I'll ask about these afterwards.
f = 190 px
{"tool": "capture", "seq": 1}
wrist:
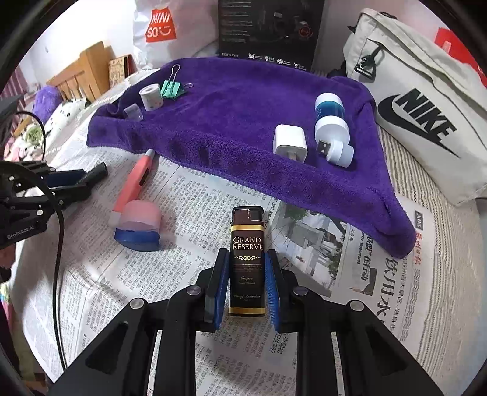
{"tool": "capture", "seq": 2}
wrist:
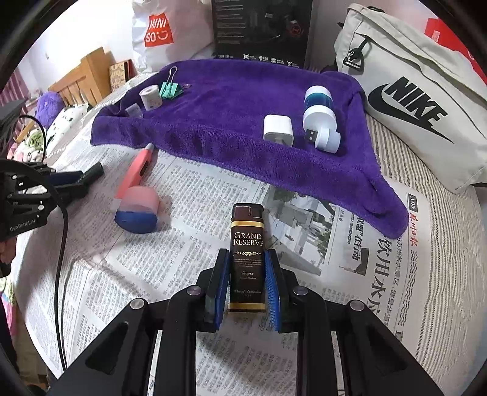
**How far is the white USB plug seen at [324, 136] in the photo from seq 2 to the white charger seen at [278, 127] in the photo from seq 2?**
around 1.8 in

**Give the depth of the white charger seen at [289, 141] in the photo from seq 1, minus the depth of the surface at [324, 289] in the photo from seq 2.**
1.1 in

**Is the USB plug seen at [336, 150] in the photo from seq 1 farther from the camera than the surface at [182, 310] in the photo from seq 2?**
yes

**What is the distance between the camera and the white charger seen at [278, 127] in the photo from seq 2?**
around 5.9 in

